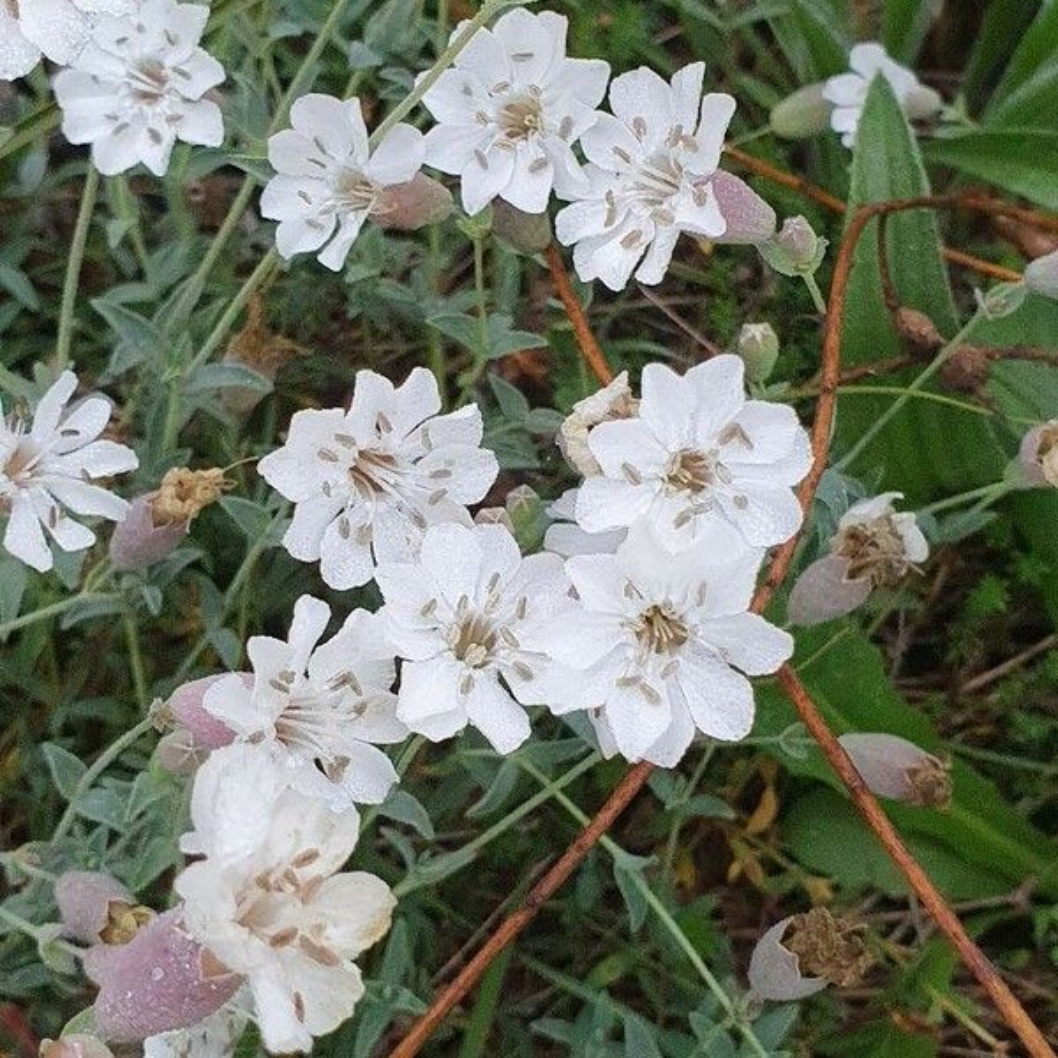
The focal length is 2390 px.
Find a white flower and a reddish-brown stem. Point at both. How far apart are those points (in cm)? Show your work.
White flower: pixel (663, 644), depth ≈ 22.2 cm
Reddish-brown stem: pixel (916, 870), depth ≈ 23.4 cm
Gap in the image plane ≈ 3.4 cm
Depth gap = 23.4 − 22.2 = 1.2 cm
Straight-line distance = √(gap in the image plane² + depth gap²) = √(3.4² + 1.2²) = 3.6 cm
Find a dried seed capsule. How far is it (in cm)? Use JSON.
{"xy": [900, 769], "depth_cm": 24.6}
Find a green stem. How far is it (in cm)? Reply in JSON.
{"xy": [74, 270], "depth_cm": 26.1}
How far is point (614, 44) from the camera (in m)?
0.307
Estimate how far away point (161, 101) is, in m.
0.263
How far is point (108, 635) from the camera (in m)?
0.284
